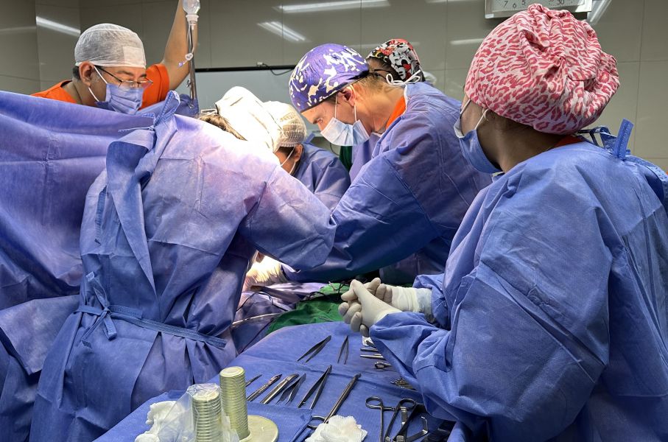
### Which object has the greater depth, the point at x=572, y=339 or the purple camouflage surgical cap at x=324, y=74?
The purple camouflage surgical cap at x=324, y=74 is farther.

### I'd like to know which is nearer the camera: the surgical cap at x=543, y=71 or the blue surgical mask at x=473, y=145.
Pretty sure it's the surgical cap.

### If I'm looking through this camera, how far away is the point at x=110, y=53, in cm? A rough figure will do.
Maybe 219 centimetres.

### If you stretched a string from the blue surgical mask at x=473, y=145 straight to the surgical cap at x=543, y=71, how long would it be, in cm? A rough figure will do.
I'd say 22 centimetres.

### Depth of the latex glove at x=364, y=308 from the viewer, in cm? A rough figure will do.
The camera is 146 centimetres from the latex glove at x=364, y=308.

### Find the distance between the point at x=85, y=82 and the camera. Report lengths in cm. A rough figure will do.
222 centimetres or so.

